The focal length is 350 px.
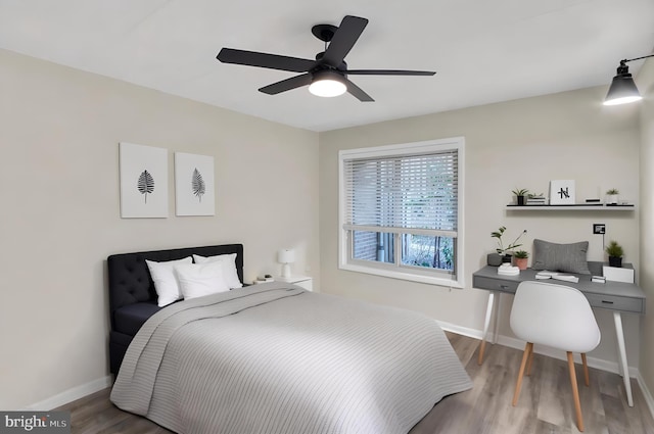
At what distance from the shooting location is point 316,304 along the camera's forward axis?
283 centimetres

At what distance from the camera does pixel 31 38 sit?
219 centimetres

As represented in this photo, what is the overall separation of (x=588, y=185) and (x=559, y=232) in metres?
0.47

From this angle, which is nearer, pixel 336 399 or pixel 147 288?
pixel 336 399

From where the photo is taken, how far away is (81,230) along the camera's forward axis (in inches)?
105

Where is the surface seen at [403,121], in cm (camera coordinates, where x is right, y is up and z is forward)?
(92, 116, 419)

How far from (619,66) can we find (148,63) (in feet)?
10.9

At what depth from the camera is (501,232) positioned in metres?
3.50

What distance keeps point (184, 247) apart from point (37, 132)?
1444 mm

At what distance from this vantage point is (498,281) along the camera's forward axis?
299 cm

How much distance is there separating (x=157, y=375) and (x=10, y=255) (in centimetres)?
129

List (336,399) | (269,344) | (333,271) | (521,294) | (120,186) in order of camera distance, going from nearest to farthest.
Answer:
(336,399), (269,344), (521,294), (120,186), (333,271)

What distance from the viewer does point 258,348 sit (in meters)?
1.97

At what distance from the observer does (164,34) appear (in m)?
2.14

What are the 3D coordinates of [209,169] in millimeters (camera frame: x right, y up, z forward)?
(-1201, 493, 3559)

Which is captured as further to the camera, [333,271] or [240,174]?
[333,271]

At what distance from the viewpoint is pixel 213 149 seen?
3611mm

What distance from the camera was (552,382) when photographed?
9.12 feet

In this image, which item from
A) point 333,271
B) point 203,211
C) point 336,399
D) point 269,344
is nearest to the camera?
point 336,399

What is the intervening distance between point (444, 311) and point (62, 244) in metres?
3.67

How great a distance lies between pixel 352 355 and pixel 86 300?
216 cm

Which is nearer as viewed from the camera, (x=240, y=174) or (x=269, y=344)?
(x=269, y=344)

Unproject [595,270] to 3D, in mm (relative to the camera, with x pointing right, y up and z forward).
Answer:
(2332, -462, 3014)
